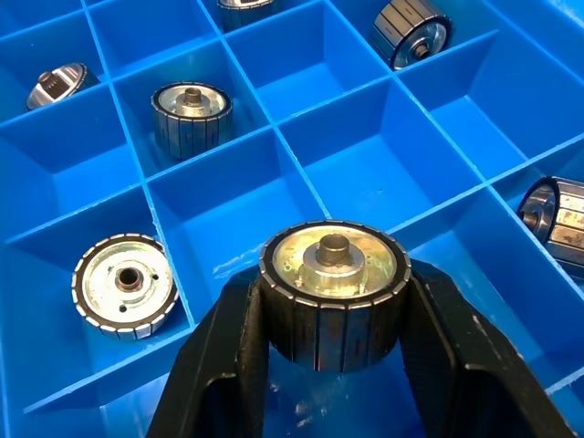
A gripper closing on the metal roller at x=335, y=277 needs an opening of about 3 cm.
